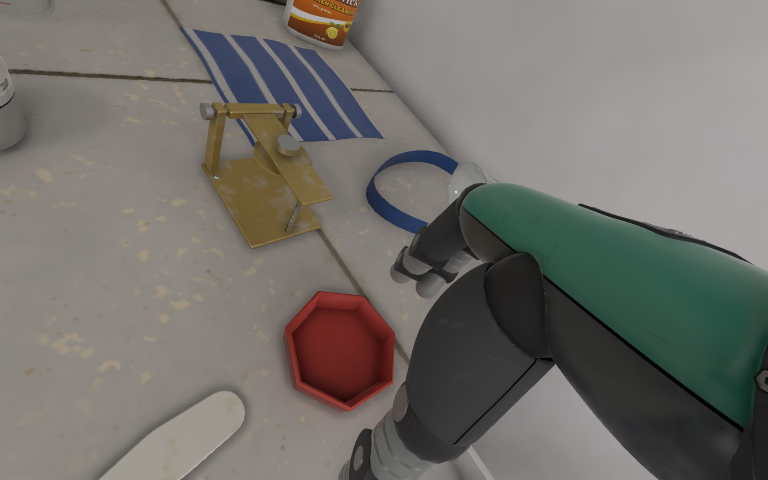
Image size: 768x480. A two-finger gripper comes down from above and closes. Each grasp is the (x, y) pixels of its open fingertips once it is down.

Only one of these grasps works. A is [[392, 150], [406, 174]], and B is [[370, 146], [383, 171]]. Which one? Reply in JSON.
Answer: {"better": "A", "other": "off_balance"}

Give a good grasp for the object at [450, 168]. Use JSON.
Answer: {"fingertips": [[403, 150], [415, 174]]}

